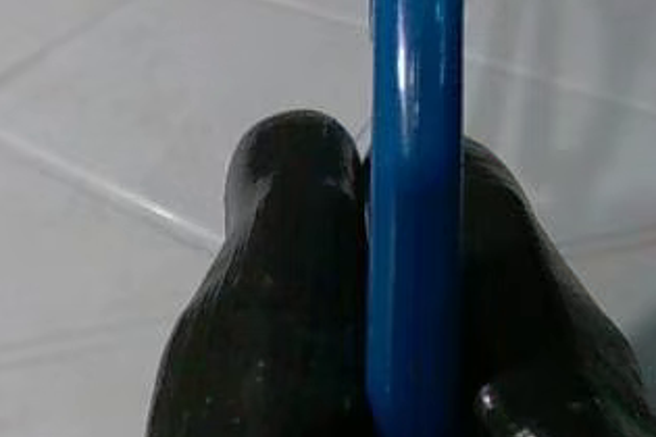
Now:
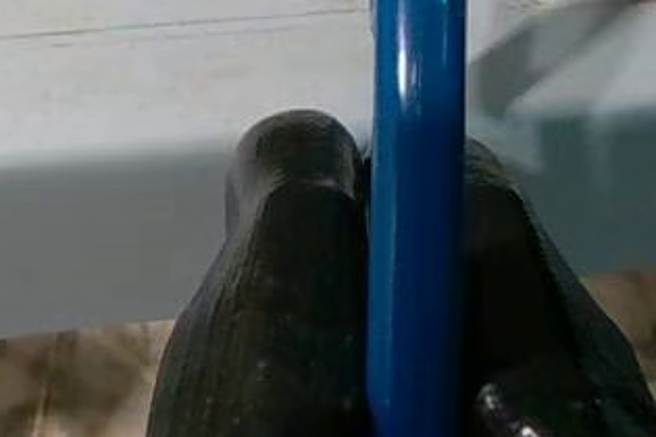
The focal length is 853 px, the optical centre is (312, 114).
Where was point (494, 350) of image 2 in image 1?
on the gripper
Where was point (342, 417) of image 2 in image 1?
on the gripper
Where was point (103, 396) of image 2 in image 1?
out of view
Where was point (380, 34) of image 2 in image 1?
on the gripper
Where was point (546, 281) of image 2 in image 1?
on the gripper
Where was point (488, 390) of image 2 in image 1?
on the gripper
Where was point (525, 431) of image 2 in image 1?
on the gripper
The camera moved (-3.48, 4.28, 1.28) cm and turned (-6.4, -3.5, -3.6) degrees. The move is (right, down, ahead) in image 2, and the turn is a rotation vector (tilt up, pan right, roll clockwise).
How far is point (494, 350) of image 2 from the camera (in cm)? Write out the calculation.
Match in image 1: it moves with the camera, so can't triangulate
Estimated depth ≈ 6.2 cm
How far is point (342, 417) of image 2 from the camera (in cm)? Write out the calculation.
Match in image 1: it moves with the camera, so can't triangulate
Estimated depth ≈ 5.7 cm
